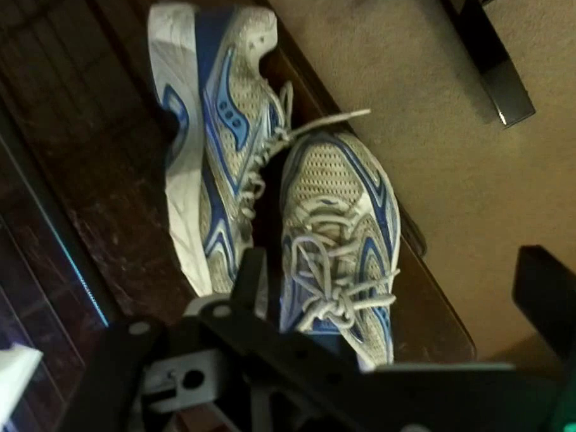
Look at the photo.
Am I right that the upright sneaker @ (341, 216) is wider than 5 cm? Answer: Yes.
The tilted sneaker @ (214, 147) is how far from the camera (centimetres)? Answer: 39.0 cm.
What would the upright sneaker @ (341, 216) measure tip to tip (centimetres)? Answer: 17.2 cm.
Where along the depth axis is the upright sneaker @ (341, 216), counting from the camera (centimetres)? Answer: 39.1 cm.
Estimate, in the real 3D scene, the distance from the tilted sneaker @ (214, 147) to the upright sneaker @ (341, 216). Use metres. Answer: 0.121 m.
